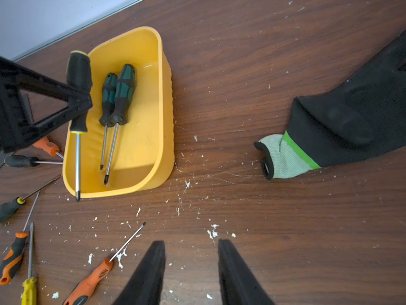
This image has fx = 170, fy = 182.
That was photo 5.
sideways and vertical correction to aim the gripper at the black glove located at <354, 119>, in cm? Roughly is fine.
Correction is 18 centimeters right and 4 centimeters up.
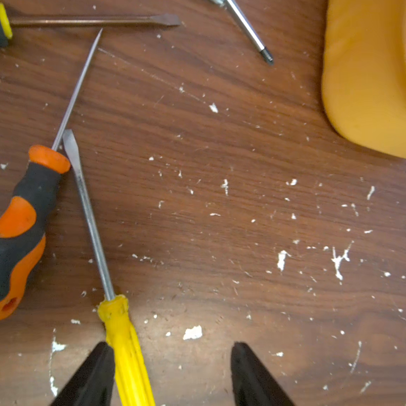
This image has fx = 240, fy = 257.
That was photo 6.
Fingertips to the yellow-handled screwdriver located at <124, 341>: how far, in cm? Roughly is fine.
4 centimeters away.
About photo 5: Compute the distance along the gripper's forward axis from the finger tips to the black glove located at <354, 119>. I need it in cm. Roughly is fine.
I'd say 12 centimeters.
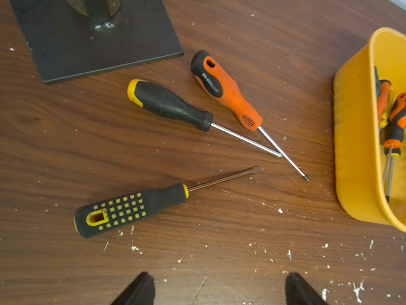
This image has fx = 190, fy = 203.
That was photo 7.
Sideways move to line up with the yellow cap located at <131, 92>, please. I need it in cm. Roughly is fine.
From here, 8 centimeters left.
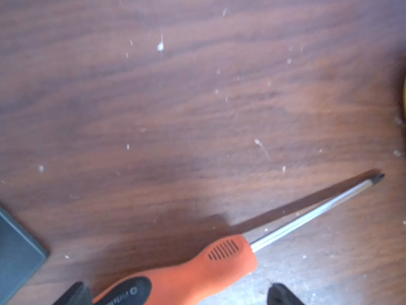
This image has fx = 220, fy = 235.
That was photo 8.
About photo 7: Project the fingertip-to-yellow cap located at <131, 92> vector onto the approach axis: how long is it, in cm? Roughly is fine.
That'd be 13 centimeters.
